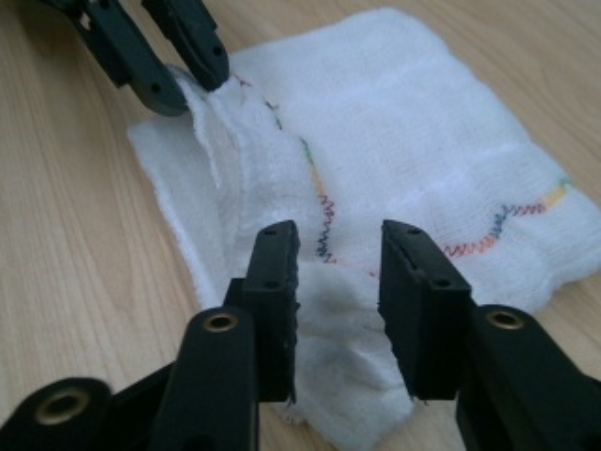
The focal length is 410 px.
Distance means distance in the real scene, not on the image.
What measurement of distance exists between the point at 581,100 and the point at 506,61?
43mm

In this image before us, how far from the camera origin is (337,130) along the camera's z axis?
15.7cm

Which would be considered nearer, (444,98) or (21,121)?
(444,98)

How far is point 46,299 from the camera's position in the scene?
139 mm

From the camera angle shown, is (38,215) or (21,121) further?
(21,121)

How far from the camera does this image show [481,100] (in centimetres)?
15.5

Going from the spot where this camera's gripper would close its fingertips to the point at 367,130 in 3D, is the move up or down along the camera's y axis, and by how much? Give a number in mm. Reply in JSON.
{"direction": "up", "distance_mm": 44}

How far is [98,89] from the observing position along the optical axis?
0.625 feet

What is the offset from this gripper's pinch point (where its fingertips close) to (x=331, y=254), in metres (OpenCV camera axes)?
(-0.001, 0.000, 0.011)

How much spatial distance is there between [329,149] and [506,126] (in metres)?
0.07

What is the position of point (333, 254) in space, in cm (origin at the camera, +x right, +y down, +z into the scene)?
(1.0, 0.9, 12.3)

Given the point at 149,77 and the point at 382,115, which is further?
the point at 382,115

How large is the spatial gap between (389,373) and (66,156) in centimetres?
15.3

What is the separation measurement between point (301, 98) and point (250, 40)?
2.82 inches

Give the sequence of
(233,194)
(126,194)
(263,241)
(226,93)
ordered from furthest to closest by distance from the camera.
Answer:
1. (126,194)
2. (226,93)
3. (233,194)
4. (263,241)

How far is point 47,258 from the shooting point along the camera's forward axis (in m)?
0.15

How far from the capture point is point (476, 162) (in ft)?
0.48

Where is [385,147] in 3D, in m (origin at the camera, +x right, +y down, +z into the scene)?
(0.031, -0.028, 0.146)

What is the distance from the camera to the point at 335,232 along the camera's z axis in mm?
124

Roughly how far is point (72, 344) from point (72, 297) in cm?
1.6

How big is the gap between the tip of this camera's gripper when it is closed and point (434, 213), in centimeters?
4.0

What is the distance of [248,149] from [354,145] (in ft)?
0.14

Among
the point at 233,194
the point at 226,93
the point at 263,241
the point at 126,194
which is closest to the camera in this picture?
the point at 263,241

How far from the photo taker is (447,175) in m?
0.14

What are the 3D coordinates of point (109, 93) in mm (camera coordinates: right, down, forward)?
(-89, -62, 190)

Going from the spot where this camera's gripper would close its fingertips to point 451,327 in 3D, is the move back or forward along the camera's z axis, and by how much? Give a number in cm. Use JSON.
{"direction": "back", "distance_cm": 4.0}

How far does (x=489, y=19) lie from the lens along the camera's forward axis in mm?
239
